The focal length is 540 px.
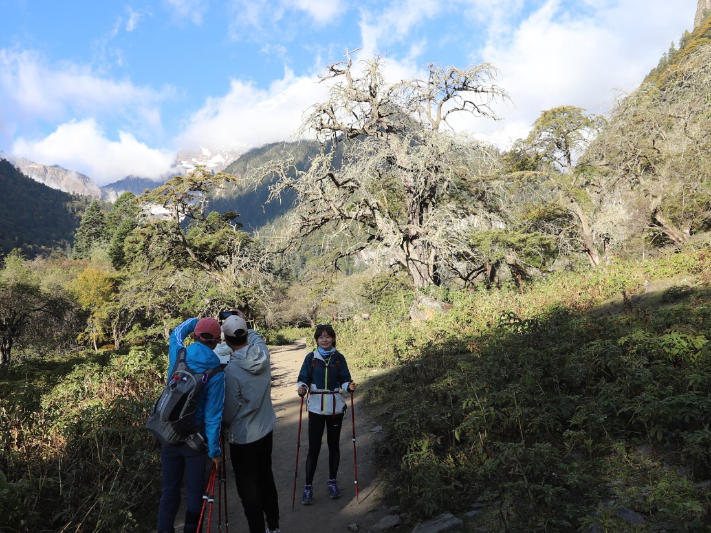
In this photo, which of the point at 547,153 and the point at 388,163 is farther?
the point at 547,153

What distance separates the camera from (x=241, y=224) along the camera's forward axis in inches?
1241

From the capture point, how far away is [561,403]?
6162 millimetres

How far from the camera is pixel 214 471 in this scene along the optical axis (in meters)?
4.62

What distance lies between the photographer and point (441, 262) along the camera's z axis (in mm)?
17012

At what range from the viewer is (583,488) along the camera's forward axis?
4.50 metres

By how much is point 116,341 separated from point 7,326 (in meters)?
7.10

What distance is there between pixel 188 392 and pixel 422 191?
13734 millimetres

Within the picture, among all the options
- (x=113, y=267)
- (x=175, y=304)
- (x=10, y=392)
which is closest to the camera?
(x=10, y=392)

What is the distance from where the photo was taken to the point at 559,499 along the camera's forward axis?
14.3ft

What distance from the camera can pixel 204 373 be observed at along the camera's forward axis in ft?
14.1

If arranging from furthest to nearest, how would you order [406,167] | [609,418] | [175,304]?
1. [175,304]
2. [406,167]
3. [609,418]

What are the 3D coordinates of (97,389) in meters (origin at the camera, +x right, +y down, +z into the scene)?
(-4.21, 1.99, 8.34)

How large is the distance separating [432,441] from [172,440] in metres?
3.08

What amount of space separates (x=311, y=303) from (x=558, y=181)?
24.8 meters

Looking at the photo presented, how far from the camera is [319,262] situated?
17794mm

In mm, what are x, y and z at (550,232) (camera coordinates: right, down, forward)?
(8182, -1436, 23578)

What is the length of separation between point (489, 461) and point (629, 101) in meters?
23.5

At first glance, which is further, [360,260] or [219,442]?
[360,260]

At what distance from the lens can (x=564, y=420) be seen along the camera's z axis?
19.6 ft

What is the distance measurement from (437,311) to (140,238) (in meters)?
23.5

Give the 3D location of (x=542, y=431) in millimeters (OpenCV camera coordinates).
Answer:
(1953, 1747, 5794)
